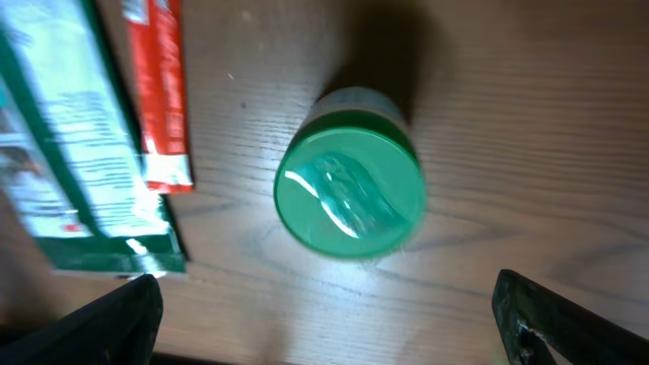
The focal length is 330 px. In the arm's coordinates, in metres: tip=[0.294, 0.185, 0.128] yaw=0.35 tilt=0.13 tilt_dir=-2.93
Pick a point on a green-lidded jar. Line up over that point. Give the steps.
Green-lidded jar: at (350, 186)
Spot straight below the gripper: (336, 216)
Offset right in the picture ≈ 0.005 m
Offset up in the picture ≈ 0.014 m
Picture right, in the arm's axes = (cos(yaw), sin(yaw)) = (cos(0.35), sin(0.35)) = (0.939, 0.343)
Picture up, in the arm's axes = (-sin(yaw), cos(yaw)) = (-0.343, 0.939)
Move = offset right × picture right + offset up × picture up = 0.005 × (0.939, 0.343) + 0.014 × (-0.343, 0.939) = (0.000, 0.015) m
New position = tip + move = (0.294, 0.185) + (0.000, 0.015) = (0.294, 0.200) m
Distance to move = √(0.000² + 0.015²) = 0.015 m
Lined up already (within 0.02 m)? 0.015 < 0.02, so yes
